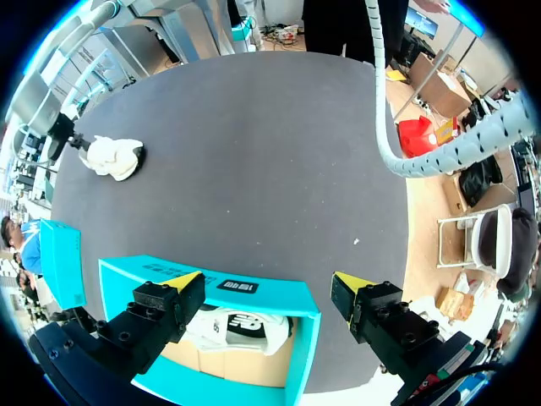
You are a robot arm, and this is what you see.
depth reading for point x=369, y=113 (m): 0.353
point x=343, y=150 range from camera (m): 0.342
range point x=343, y=150 to point x=310, y=189 (m): 0.117
nearer item, point x=421, y=204 vs point x=295, y=336: point x=295, y=336
point x=295, y=336 to point x=171, y=88 straight line (m): 0.752
lens-to-point x=171, y=88 distance (m): 0.420
direct distance point x=369, y=113–point x=421, y=204 (m): 1.141
measured depth of point x=303, y=103 (m): 0.367
